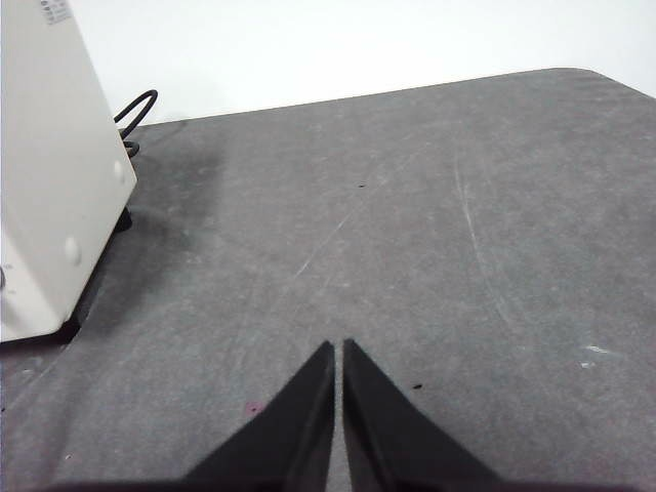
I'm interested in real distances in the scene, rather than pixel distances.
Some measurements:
Operator: How long would a straight line from pixel [246, 209] to pixel [451, 90] be? Round it. Answer in a sentence.
Robot: From pixel [246, 209] to pixel [451, 90] it is 0.38 m.
Operator: Looking at this photo, what's the depth of pixel [244, 259]? Round it. Answer in a sentence.
Robot: From the lens, pixel [244, 259] is about 0.37 m away.
Operator: What depth would a depth sensor at the camera report for pixel [210, 441]? Round it. Answer in a sentence.
Robot: Along the camera's viewing axis, pixel [210, 441] is 0.24 m out.
Operator: What distance separates pixel [246, 209] from the camera? Round it. Answer in a sentence.
Robot: The picture puts pixel [246, 209] at a depth of 0.44 m.
Operator: pixel [451, 90] further than 1.5 m from cam
Yes or no?
Robot: No
